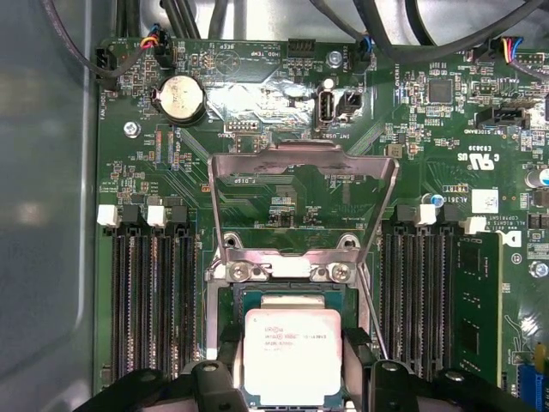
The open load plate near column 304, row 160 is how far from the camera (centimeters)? 16.3 cm
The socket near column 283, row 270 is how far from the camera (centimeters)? 15.5 cm
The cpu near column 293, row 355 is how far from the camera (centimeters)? 14.7 cm
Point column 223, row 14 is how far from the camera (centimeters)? 17.6 cm
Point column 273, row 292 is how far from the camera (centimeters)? 15.5 cm
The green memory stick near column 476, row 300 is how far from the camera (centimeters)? 14.2 cm
